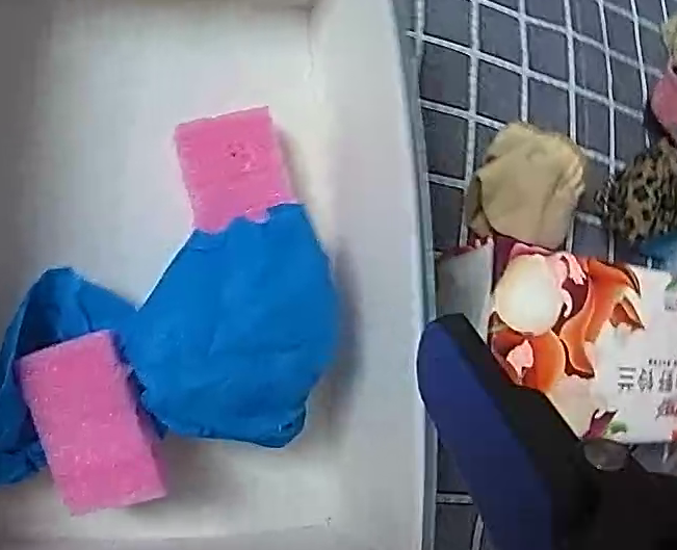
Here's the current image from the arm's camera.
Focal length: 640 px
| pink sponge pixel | (93, 419) |
